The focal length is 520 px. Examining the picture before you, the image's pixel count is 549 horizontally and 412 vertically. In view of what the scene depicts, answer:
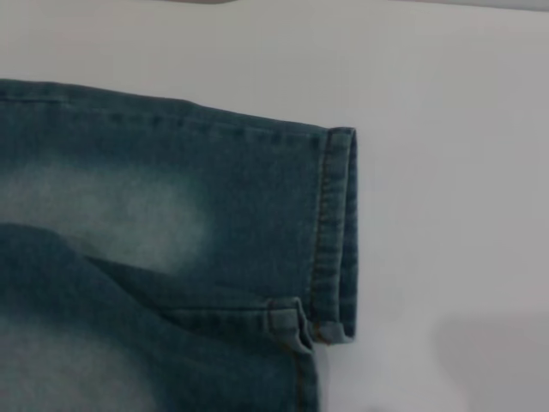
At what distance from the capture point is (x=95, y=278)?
0.30 m

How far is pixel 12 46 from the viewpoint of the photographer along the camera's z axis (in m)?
0.45

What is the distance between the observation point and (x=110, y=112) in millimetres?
395

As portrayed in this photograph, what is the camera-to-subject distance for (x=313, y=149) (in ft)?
1.22

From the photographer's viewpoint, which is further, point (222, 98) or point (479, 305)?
point (222, 98)

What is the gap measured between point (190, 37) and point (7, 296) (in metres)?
0.26

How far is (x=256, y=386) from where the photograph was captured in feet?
0.93

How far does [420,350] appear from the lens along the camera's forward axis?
29.8 cm

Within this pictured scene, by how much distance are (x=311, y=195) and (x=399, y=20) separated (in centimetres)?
19.8

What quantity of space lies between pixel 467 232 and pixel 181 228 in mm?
186

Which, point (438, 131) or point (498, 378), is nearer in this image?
point (498, 378)

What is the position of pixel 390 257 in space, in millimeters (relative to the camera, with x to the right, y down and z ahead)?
(70, 32, 329)

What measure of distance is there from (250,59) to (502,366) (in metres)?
0.29

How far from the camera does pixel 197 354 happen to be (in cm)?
29.4

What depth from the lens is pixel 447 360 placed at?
0.965 ft

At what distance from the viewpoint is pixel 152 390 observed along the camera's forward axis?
28.8 cm

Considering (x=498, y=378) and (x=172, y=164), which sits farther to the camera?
(x=172, y=164)

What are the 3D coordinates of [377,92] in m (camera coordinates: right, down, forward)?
(0.075, -0.090, 0.405)

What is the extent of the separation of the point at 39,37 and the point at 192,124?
0.589 ft

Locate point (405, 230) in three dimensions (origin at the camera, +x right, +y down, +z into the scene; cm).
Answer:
(8.1, 1.5, 33.9)

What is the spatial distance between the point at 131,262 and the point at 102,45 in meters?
0.22
